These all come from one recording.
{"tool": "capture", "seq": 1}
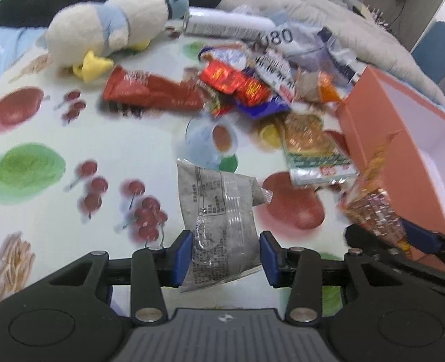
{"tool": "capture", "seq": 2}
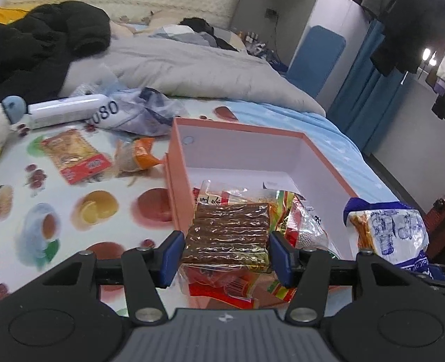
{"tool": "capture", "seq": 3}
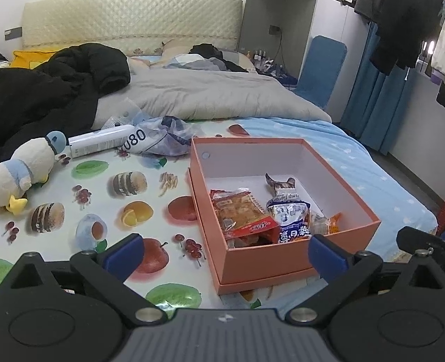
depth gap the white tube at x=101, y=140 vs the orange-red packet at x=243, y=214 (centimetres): 15.9
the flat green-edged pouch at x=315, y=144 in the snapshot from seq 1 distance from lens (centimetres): 37.7
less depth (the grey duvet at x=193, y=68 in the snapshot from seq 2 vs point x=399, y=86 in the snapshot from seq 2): grey duvet at x=193, y=68 in the snapshot from seq 2
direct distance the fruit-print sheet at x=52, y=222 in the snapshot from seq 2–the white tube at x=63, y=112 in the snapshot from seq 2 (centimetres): 30.1
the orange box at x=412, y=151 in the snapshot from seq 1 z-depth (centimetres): 25.7
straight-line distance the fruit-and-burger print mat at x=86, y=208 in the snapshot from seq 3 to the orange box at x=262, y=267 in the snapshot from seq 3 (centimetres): 40.6
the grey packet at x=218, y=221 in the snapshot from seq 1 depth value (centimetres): 15.7
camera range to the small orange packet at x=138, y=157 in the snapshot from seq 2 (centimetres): 49.1
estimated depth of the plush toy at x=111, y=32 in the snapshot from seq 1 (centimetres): 31.0
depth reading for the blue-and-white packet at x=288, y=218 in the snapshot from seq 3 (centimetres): 53.3
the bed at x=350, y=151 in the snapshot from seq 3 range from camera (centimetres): 95.0
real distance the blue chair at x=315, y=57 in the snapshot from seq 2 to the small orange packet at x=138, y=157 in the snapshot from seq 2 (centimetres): 170.7
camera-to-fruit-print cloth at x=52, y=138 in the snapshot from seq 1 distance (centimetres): 27.1
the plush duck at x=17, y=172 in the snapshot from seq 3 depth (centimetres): 46.4
